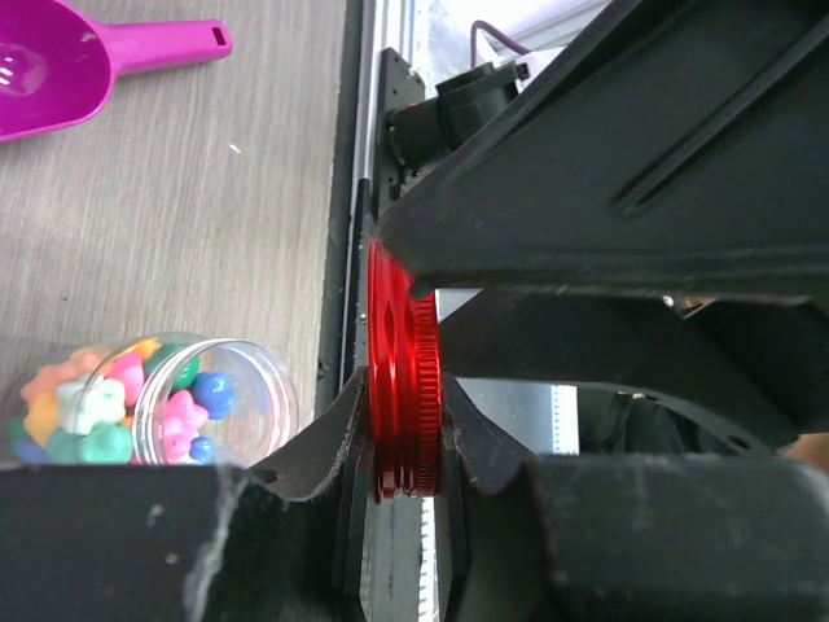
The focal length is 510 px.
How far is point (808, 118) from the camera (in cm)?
7.5
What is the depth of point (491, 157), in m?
0.08
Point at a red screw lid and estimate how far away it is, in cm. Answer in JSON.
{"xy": [404, 342], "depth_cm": 9.7}
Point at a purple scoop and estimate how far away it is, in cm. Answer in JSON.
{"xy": [61, 58], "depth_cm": 24.2}
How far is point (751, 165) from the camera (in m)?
0.07
